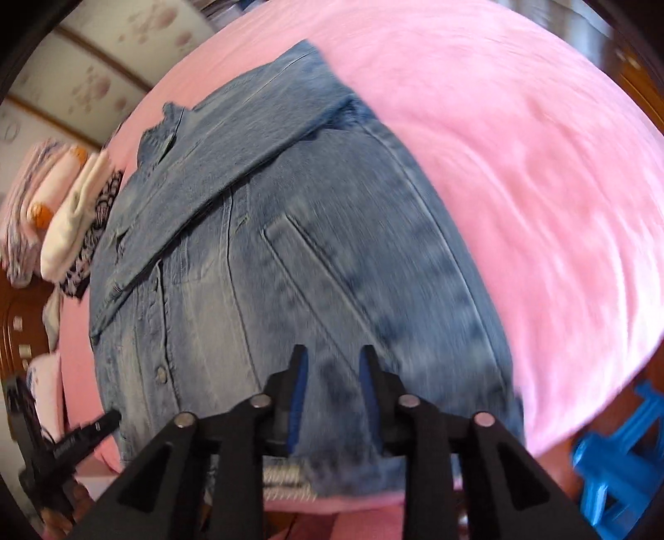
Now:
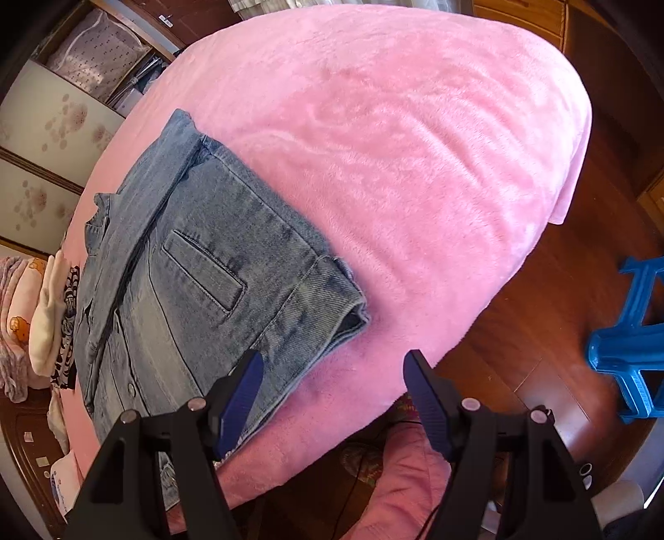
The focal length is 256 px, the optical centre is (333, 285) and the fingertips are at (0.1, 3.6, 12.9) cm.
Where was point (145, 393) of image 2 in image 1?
[182, 392]
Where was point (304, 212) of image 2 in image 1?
[501, 315]
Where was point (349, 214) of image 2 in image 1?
[542, 343]
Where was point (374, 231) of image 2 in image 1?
[551, 369]
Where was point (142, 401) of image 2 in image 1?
[176, 395]
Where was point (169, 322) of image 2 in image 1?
[250, 343]
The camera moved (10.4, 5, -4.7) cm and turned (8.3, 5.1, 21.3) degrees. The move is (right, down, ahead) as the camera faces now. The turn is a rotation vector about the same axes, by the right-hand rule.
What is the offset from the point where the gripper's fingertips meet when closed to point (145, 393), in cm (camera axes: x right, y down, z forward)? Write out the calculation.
Match in image 1: (182, 392)
Lens distortion: noticeable, but triangulation still works here
With the camera's turn undone = (182, 392) rotated by (-8.3, -5.1, -21.3) degrees = (199, 507)
Shift in y = 507 - 393 = 114 px
Pixels from centre = 507 - 285 = 222 px
Depth = (focal length * move down - pixels from centre * move ahead) / shift = (256 * 5 - 222 * (-4.7)) / 114 = (1280 - (-1043.4)) / 114 = 2323.4 / 114 = 20.4 cm
Right of the camera: about -20.5 cm
Down from the camera: about 11.9 cm
From the fingertips = (right, down, depth) - fingertips = (-20.5, 11.9, 20.4) - (0.1, 3.6, 12.9) = (-20.6, 8.3, 7.5) cm
Would the fingertips close on that exact spot? no
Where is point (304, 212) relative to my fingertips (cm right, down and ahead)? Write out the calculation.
Match in image 1: (501, 315)
Lens distortion: too large to triangulate
Depth: about 17.1 cm
Right of the camera = (x - centre x) * depth / focal length = (304 - 333) * 17.1 / 256 = -1.9 cm
Down from the camera = (y - centre y) * depth / focal length = (212 - 285) * 17.1 / 256 = -4.9 cm
From the fingertips = (right, down, depth) - fingertips = (-1.9, -4.9, 17.1) - (0.1, 3.6, 12.9) = (-2.0, -8.5, 4.2) cm
Would the fingertips close on that exact spot? no
